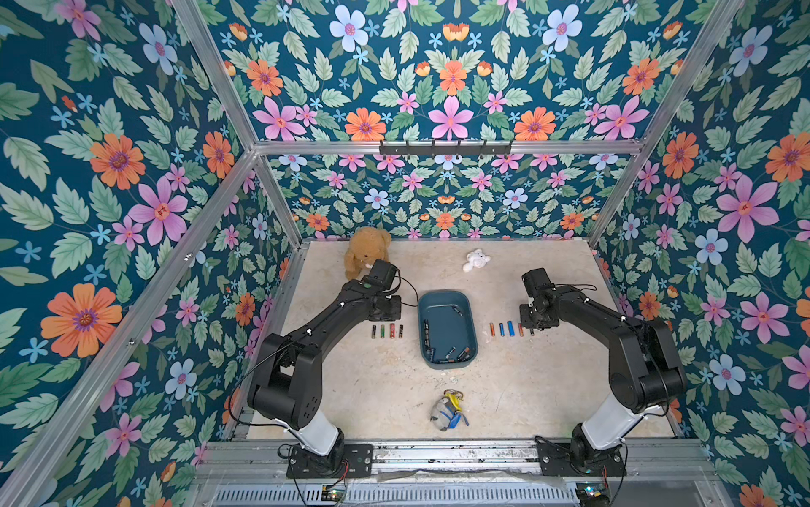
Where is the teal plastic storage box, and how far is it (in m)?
(448, 330), 0.975 m
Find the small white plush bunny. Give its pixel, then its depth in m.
(476, 258), 1.119 m
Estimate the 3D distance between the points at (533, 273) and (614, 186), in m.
0.564
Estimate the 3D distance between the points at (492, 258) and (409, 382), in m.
0.545
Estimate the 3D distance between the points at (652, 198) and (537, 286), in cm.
51.7
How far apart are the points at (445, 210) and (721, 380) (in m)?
0.904
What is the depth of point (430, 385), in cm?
87.5
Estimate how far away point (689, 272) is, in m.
0.819
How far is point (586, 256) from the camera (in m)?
1.191
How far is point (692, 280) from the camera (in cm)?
80.8
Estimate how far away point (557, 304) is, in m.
0.674
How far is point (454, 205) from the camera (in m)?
1.152
